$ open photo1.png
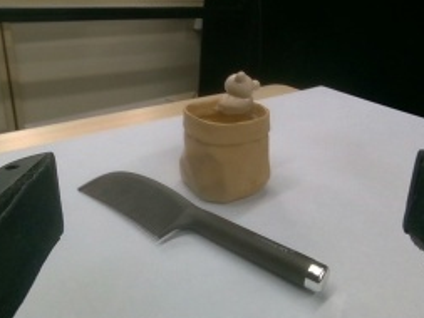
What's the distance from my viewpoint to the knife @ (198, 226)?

281 mm

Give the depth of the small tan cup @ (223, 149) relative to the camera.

299 mm

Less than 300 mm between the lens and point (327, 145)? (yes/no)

No

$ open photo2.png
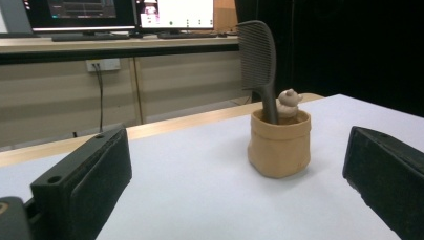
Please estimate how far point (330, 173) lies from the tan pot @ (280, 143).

100 mm

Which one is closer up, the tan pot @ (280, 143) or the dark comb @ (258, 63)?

The tan pot

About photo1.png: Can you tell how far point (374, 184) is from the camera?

383 mm

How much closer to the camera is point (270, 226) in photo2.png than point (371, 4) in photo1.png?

920 mm

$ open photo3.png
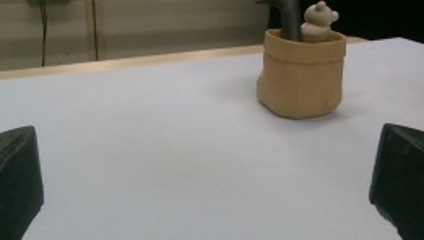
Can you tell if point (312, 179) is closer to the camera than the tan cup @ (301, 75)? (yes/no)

Yes

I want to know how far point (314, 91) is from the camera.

348 mm

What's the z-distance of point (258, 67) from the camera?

497 mm

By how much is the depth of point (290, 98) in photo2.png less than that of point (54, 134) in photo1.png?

169 mm

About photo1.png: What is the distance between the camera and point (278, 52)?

1500 mm

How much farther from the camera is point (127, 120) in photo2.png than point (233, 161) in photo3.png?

1195 mm

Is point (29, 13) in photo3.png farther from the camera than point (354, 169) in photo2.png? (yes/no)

Yes

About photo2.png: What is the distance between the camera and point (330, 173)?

309 mm

